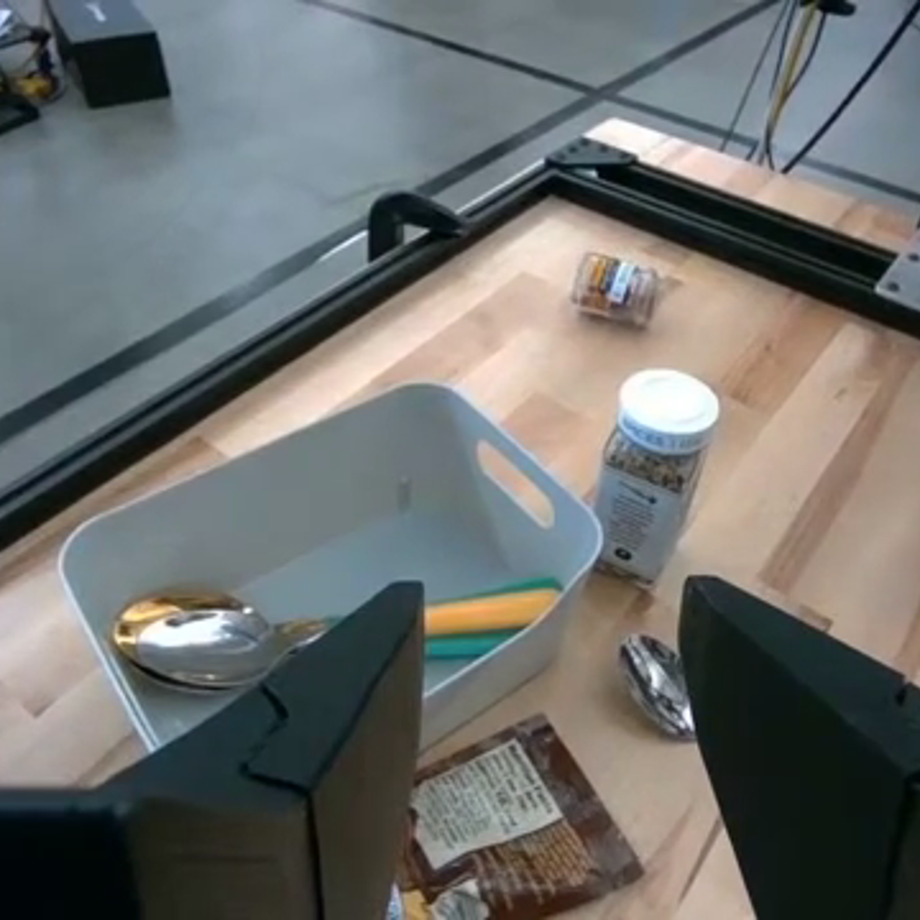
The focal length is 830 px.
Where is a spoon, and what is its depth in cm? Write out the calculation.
Location: (652, 665)
Opposite edges: (640, 635), (674, 736)
Size in pixels = sqrt((674 - 640)**2 + (736 - 635)**2) = 107 px
Physical size ~ 4.6 cm
Distance from the camera = focal length * physical size / size in pixels = 830 * 4.6 / 107 = 35.7 cm
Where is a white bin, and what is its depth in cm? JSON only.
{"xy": [361, 507], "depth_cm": 43.6}
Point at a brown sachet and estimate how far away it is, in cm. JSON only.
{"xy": [520, 854], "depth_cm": 32.5}
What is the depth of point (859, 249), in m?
0.647
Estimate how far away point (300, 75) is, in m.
3.065
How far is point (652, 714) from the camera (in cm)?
36.8
